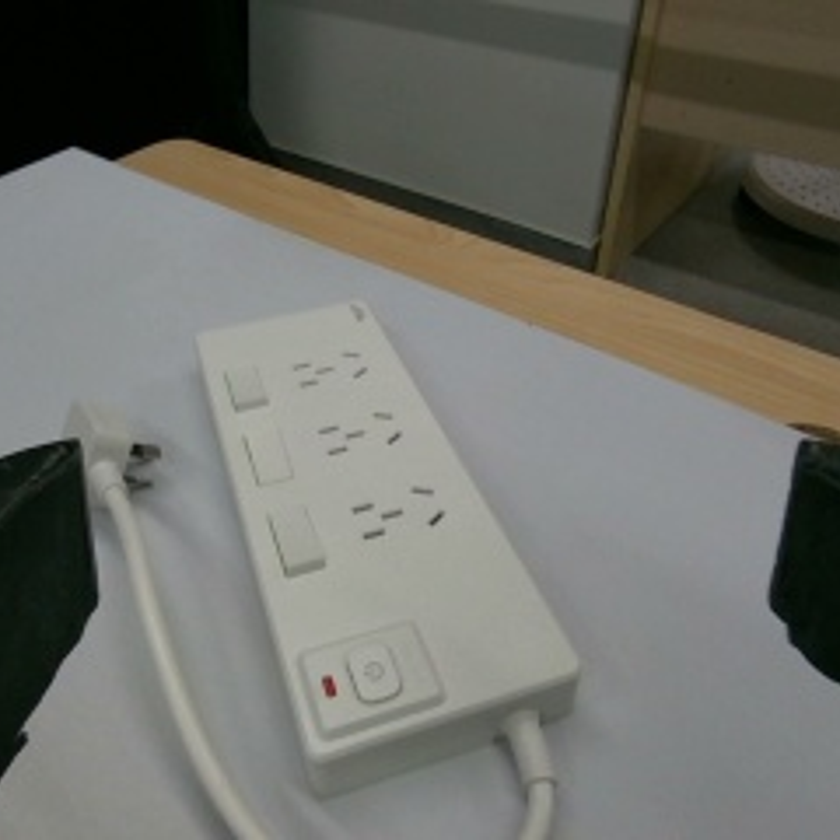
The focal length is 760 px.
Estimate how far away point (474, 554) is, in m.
0.258
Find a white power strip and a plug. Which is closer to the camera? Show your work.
White power strip: pixel (421, 649), depth ≈ 23.1 cm
Plug: pixel (113, 453), depth ≈ 29.4 cm
Depths: 23.1 < 29.4
Closer: white power strip
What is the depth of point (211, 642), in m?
0.264
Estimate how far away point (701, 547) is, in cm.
28.7
